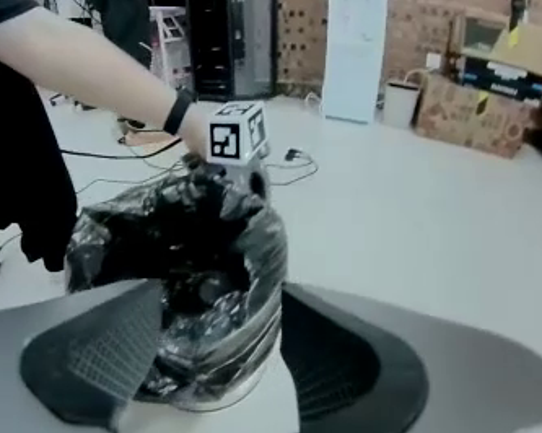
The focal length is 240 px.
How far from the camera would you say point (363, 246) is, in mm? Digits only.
680

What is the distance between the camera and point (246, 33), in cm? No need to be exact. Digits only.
137

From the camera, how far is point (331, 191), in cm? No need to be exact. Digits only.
86

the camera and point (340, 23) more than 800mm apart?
Yes.

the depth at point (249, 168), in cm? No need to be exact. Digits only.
38

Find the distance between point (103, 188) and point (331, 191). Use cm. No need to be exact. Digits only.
85

